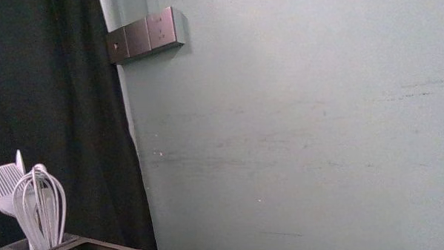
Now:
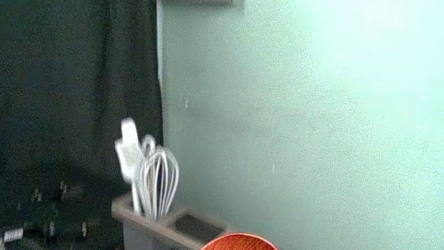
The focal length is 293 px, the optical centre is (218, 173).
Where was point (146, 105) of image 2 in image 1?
[120, 163]
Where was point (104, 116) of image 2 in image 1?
[77, 181]
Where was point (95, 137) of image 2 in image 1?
[70, 204]
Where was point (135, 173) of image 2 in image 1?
[13, 203]
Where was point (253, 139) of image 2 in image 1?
[230, 174]
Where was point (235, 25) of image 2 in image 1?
[187, 65]
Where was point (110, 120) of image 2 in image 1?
[85, 184]
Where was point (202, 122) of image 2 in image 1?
[178, 167]
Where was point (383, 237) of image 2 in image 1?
out of view
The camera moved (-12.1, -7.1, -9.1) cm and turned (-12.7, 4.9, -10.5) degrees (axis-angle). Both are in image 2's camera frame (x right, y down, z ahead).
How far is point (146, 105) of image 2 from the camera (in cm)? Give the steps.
Match in image 1: (120, 163)
Lens distortion: small
With the camera's turn undone = (120, 163) rotated by (12.7, -4.9, 10.5) degrees = (97, 73)
Disparity in x = 97 − 146 = -49 px
Pixels from centre = 97 − 218 = -121 px
Depth = (focal length × move right − pixels from centre × move ahead) ÷ disparity = (293 × (-12.1) − (-121) × (-9.1)) ÷ (-49) = (-3545.3 − 1101.1) ÷ (-49) = -4646.4 ÷ (-49) = 94.8 cm
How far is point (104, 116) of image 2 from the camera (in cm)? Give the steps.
Match in image 1: (77, 181)
Lens distortion: small
With the camera's turn undone = (77, 181) rotated by (12.7, -4.9, 10.5) degrees = (47, 84)
Disparity in x = 47 − 104 = -57 px
Pixels from centre = 47 − 218 = -171 px
Depth = (focal length × move right − pixels from centre × move ahead) ÷ disparity = (293 × (-12.1) − (-171) × (-9.1)) ÷ (-57) = (-3545.3 − 1556.1) ÷ (-57) = -5101.4 ÷ (-57) = 89.5 cm
